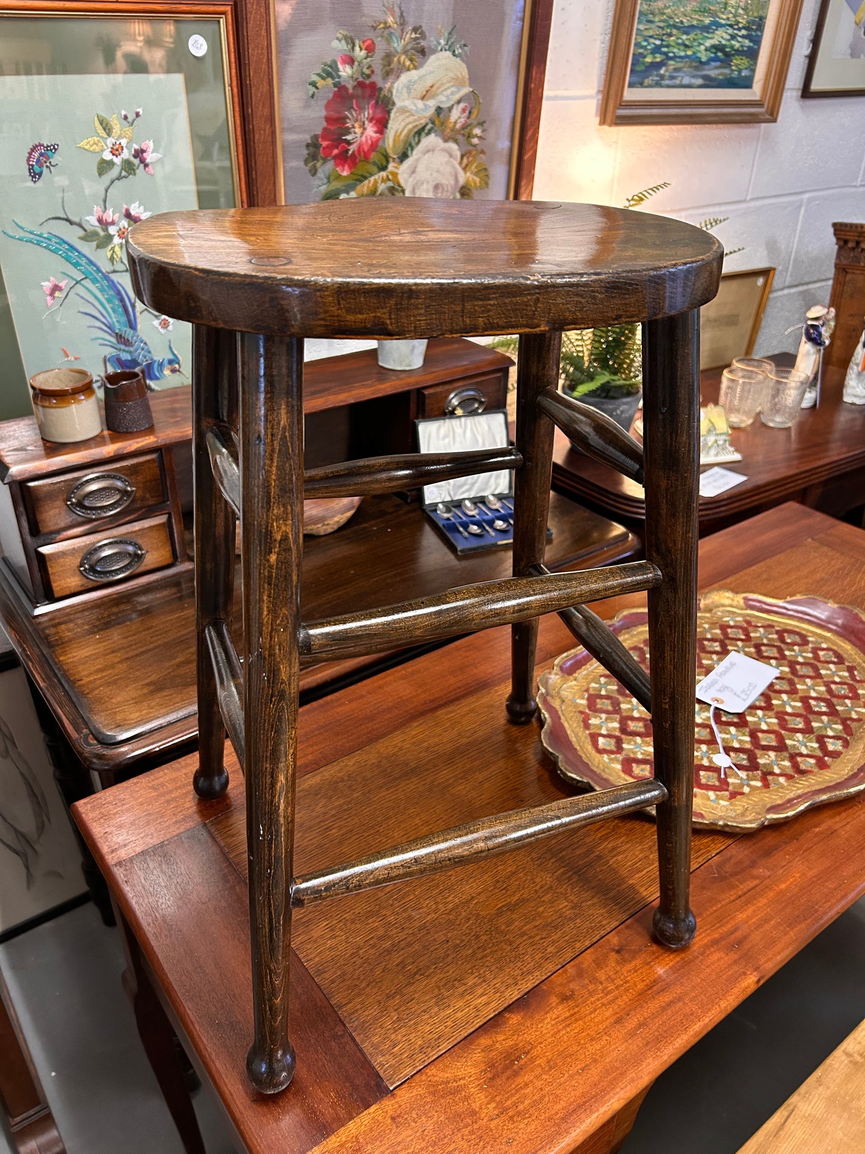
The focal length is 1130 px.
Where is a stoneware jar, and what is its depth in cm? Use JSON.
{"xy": [64, 405], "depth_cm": 119.6}
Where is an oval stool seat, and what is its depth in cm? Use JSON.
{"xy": [419, 267], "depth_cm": 62.3}
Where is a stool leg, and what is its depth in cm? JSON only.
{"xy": [269, 674], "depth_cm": 68.6}
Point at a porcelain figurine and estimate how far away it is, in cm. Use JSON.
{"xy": [815, 348], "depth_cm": 197.1}
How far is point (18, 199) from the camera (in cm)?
120.2
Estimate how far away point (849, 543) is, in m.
1.47
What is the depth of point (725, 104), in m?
2.02
